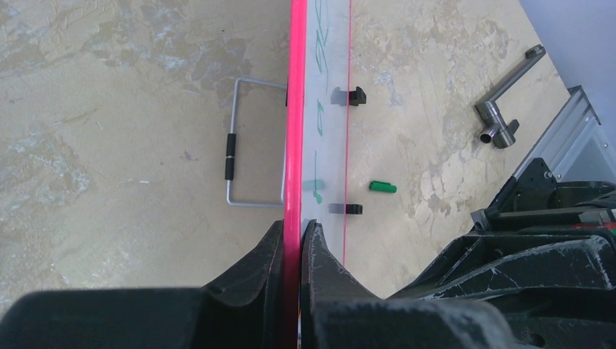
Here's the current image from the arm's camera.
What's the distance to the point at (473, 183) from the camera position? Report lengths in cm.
51.7
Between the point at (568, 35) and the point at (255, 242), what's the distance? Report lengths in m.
0.678
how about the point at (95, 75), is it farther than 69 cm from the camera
No.
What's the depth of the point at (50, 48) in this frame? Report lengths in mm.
310
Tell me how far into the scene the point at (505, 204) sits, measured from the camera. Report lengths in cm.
53.1
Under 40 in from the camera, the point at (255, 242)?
Yes.
